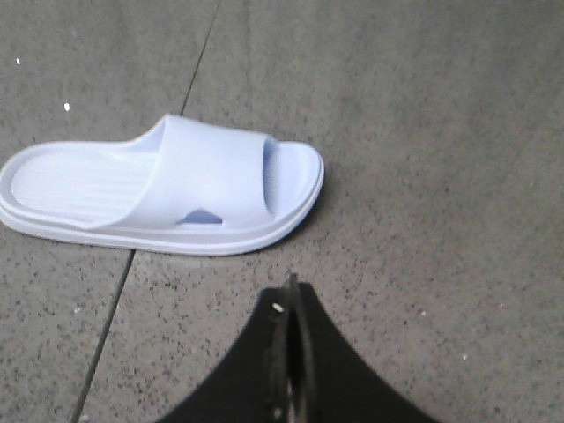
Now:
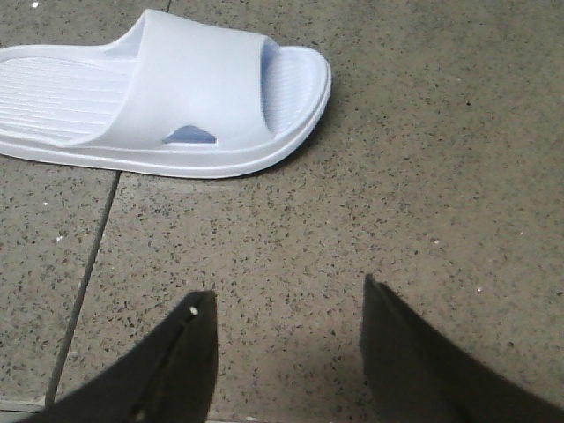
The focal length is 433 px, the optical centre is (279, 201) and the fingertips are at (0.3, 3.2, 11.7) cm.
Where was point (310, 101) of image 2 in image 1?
[306, 188]
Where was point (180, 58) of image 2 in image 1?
[194, 154]
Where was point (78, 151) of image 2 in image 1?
[100, 231]
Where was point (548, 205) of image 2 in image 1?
[524, 279]
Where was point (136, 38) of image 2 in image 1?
[157, 138]
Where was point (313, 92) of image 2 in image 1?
[308, 181]
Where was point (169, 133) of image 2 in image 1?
[182, 216]
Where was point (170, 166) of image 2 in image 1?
[180, 244]
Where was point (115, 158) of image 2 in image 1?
[131, 237]
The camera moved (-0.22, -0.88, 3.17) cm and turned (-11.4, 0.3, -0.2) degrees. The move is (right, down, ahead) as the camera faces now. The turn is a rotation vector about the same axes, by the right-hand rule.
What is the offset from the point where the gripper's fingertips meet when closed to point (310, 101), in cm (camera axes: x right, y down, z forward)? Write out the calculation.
Match in image 1: (306, 188)
Lens distortion: small
With the camera's turn undone = (306, 188) rotated by (11.4, -0.3, 0.2) degrees = (305, 100)
Shift in x = 305 − 310 = -5 px, too small to triangulate
Depth ≈ 27.6 cm
Right of the camera = (x − centre x) × depth ÷ focal length = (310 − 279) × 27.6 ÷ 433 = 2.0 cm
Down from the camera = (y − centre y) × depth ÷ focal length = (101 − 201) × 27.6 ÷ 433 = -6.4 cm
Offset = (right, down, depth) − fingertips = (2.0, -6.4, 27.6) − (0.3, 3.2, 11.7) = (1.7, -9.6, 15.9) cm
Between the fingers? no
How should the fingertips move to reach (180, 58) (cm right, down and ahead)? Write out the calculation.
Match in image 1: (194, 154)
Lens distortion: small
With the camera's turn undone = (194, 154) rotated by (11.4, -0.3, 0.2) degrees = (188, 63)
Shift in x = 188 − 180 = 8 px, too small to triangulate
Depth ≈ 25.6 cm
Right of the camera = (x − centre x) × depth ÷ focal length = (180 − 279) × 25.6 ÷ 433 = -5.9 cm
Down from the camera = (y − centre y) × depth ÷ focal length = (58 − 201) × 25.6 ÷ 433 = -8.5 cm
Offset = (right, down, depth) − fingertips = (-5.9, -8.5, 25.6) − (0.3, 3.2, 11.7) = (-6.2, -11.7, 13.9) cm
Between the fingers? no
